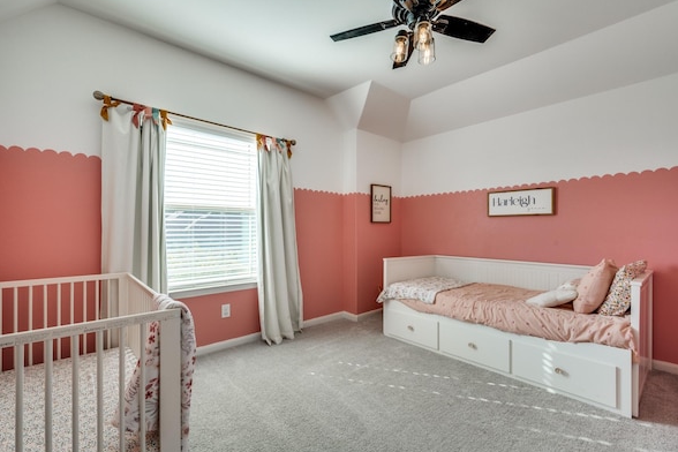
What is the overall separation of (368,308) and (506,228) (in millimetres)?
1776

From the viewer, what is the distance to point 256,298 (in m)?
3.10

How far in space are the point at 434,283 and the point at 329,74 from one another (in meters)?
2.31

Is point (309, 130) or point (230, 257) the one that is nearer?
point (230, 257)

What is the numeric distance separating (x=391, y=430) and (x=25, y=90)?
3015 mm

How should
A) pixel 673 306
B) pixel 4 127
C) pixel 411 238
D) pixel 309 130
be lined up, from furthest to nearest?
pixel 411 238 → pixel 309 130 → pixel 673 306 → pixel 4 127

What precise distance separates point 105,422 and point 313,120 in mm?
3136

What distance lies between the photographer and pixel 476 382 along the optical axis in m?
2.30

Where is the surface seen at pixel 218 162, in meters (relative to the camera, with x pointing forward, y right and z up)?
(2.88, -1.10, 0.58)

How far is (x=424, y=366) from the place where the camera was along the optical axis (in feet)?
8.38

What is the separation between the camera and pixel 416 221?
13.8ft

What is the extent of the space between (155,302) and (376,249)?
295 cm

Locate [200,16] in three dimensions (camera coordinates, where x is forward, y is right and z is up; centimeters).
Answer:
(222, -97, 145)

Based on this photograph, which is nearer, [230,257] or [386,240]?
[230,257]

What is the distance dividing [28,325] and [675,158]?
464 cm

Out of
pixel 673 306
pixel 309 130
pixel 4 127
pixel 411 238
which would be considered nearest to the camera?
pixel 4 127

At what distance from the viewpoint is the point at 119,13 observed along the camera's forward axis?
220 centimetres

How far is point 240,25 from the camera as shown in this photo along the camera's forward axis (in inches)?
91.3

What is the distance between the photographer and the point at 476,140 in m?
3.67

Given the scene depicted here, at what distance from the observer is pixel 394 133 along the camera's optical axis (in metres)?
4.12

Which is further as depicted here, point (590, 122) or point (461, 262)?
point (461, 262)

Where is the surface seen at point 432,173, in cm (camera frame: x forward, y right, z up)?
(406, 117, 65)

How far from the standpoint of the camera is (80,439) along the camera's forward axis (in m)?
1.09
